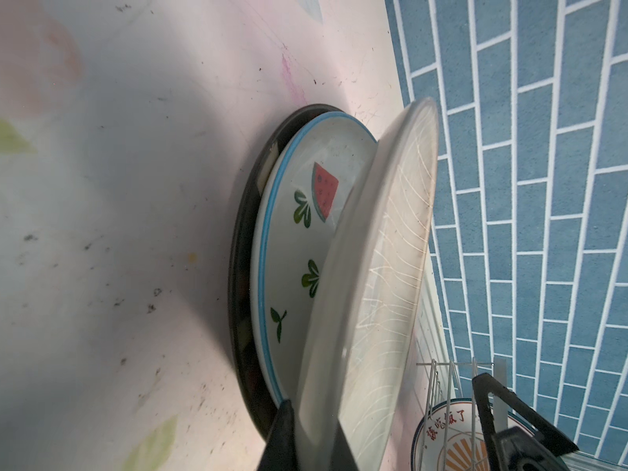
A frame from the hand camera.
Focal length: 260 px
> What's the range from the camera to the point at (526,318)? (in millimetres)
That's 537 mm.
> What distance is there between the point at (507,313) and the point at (264,179)? (in millimetres)
Just about 627 mm.
> Which one is deeper in the image, the point at (507,313) or the point at (101,371)?
I'd go with the point at (507,313).
> The point at (587,15) is how far from the camera? (in millimetres)
Around 318 mm.
